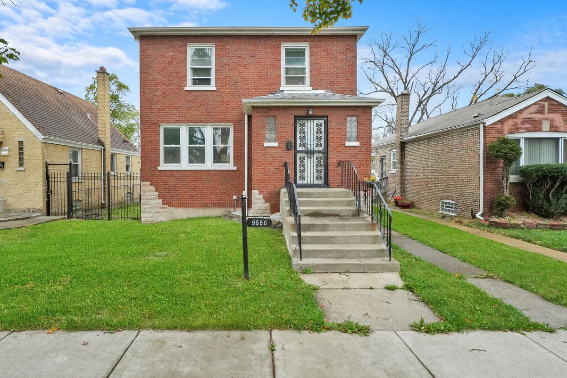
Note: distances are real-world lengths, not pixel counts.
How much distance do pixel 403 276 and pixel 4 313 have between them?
19.5 feet

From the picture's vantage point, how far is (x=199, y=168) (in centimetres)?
1085

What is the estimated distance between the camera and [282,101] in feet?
30.6

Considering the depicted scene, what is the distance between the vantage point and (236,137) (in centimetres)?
1092

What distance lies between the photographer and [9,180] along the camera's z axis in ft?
36.9

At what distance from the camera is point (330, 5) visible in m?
6.08

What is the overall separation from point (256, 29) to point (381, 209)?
785 cm

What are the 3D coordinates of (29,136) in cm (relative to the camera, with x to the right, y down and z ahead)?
(-1051, -218, 1129)

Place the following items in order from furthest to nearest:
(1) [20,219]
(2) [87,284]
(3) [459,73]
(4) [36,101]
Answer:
(3) [459,73]
(4) [36,101]
(1) [20,219]
(2) [87,284]

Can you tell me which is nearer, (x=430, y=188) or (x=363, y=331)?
(x=363, y=331)

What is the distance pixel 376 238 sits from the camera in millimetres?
6503

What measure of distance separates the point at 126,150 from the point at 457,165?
18.8 metres

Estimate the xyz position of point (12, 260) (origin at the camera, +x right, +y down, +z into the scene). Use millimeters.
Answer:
(-5476, 1440, 5588)

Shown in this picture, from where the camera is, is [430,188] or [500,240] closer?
[500,240]

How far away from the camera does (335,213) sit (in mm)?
7561

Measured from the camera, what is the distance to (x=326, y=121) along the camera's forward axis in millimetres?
9918

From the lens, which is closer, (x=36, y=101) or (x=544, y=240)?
(x=544, y=240)

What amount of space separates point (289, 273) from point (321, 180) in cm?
510

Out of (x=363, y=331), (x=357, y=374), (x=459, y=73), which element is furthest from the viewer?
(x=459, y=73)

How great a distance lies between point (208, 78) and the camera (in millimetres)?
10812

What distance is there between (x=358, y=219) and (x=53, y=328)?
5.92 m

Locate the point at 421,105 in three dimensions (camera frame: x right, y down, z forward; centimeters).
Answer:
(1330, -827, 3067)

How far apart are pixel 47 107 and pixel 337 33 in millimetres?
14159
